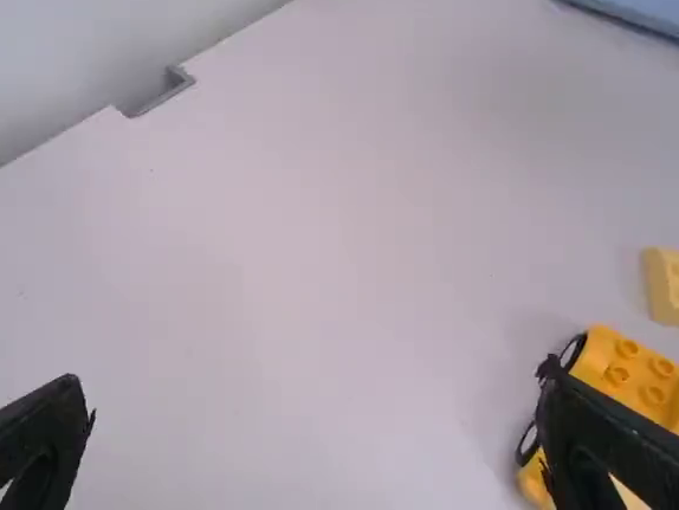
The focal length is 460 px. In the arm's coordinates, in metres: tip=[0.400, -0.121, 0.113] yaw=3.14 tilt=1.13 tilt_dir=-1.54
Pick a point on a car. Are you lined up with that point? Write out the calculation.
Car: pixel (631, 379)
Going straight down, the gripper lands at: (335, 506)
Gap right in the picture ≈ 0.144 m
Gap up in the picture ≈ 0.047 m
Picture right, in the arm's axes = (cos(yaw), sin(yaw)) = (cos(3.14), sin(3.14)) = (-1.000, 0.002)
Picture up, in the arm's axes = (-sin(yaw), cos(yaw)) = (-0.002, -1.000)
Move = gap right × picture right + gap up × picture up = 0.144 × (-1.000, 0.002) + 0.047 × (-0.002, -1.000) = (-0.144, -0.047) m
Goal = tip + move = (0.400, -0.121) + (-0.144, -0.047) = (0.256, -0.168) m
Distance to move = √((-0.144)² + (-0.047)²) = 0.151 m
Lined up (within 0.02 m)? 0.151 ≥ 0.02, so no
